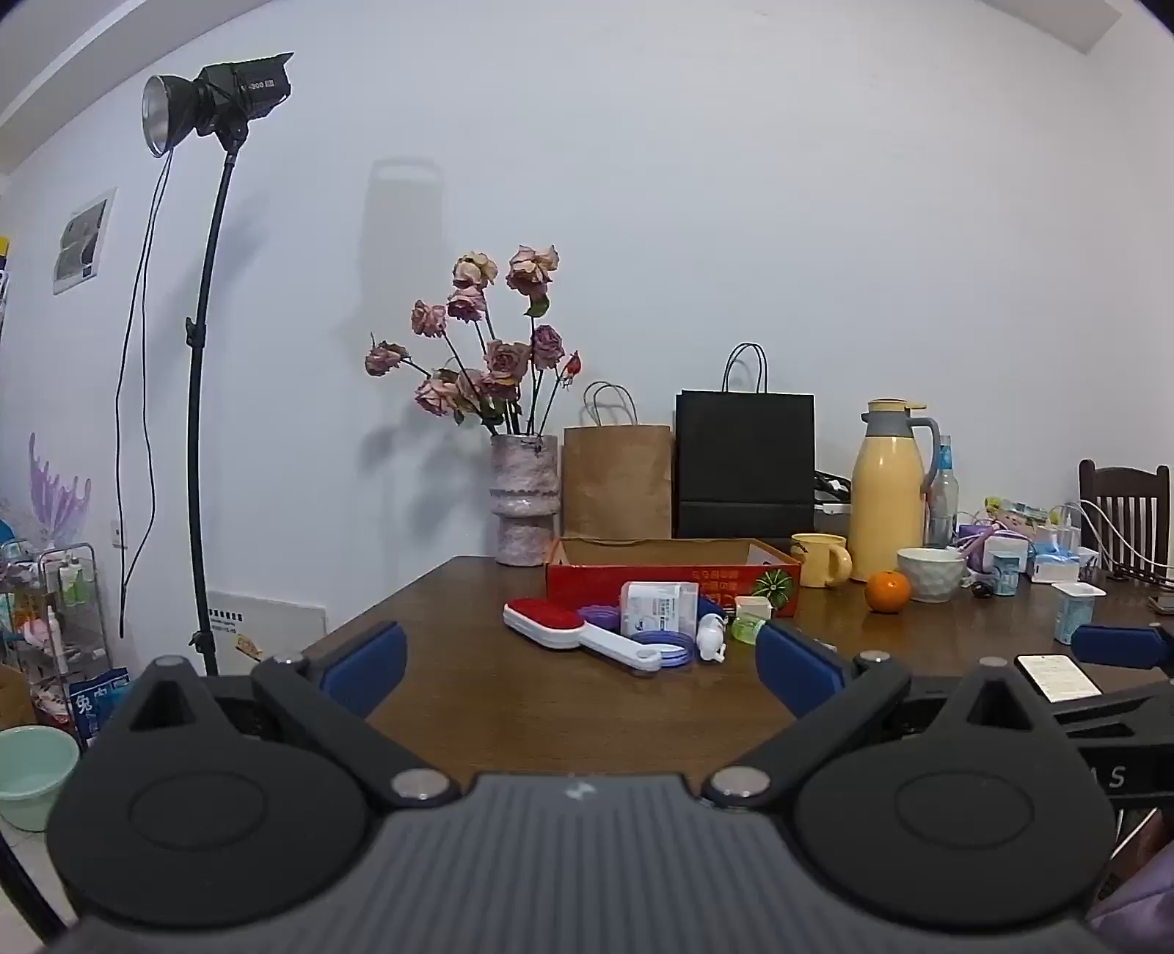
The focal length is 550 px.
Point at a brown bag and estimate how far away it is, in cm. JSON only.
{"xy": [617, 468], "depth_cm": 101.9}
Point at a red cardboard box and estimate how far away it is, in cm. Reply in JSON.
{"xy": [585, 571], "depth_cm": 66.2}
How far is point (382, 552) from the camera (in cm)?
113.9
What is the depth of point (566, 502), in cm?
105.6
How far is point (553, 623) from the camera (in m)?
0.569
